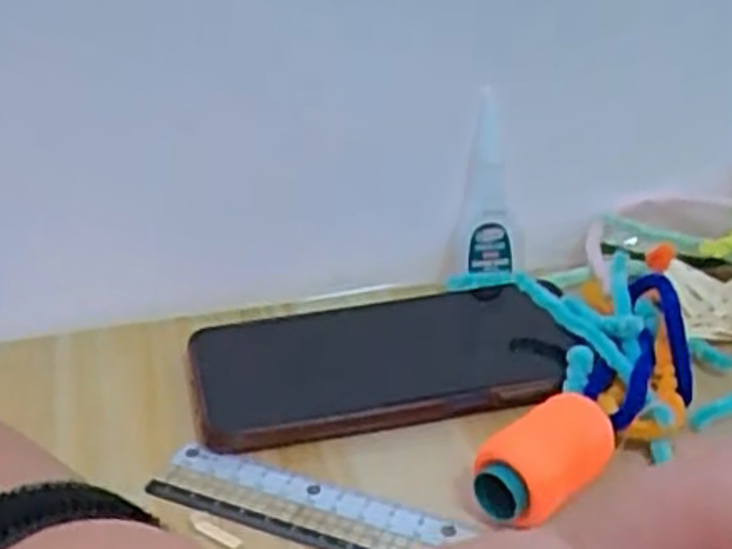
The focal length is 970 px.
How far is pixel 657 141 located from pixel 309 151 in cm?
24.3

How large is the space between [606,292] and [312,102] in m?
0.226

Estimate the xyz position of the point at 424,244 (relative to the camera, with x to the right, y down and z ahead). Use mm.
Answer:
(26, -13, 432)

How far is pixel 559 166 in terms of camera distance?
1.575ft

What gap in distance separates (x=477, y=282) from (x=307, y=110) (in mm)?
203

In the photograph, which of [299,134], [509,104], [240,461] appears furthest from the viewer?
[509,104]

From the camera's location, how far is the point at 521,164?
0.464 metres

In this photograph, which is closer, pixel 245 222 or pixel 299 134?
pixel 299 134

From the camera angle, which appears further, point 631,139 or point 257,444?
point 631,139

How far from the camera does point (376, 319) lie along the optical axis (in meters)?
0.427

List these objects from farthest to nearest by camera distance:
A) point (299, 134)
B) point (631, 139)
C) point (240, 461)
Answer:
1. point (631, 139)
2. point (240, 461)
3. point (299, 134)

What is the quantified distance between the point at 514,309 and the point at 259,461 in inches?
5.19

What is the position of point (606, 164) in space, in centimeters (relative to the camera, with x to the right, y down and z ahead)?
(12.2, -5.6, 49.5)

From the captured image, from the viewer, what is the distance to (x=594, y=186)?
515mm

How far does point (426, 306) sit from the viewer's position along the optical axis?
16.90 inches

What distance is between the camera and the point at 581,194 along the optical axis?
0.521m

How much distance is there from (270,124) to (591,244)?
0.245 meters

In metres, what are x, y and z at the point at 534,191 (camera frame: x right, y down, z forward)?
(0.087, -0.043, 0.502)

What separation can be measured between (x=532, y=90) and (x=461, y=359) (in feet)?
0.403

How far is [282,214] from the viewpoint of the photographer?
1.208 feet

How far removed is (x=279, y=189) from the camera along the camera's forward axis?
1.131ft

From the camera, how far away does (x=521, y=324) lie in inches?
16.54
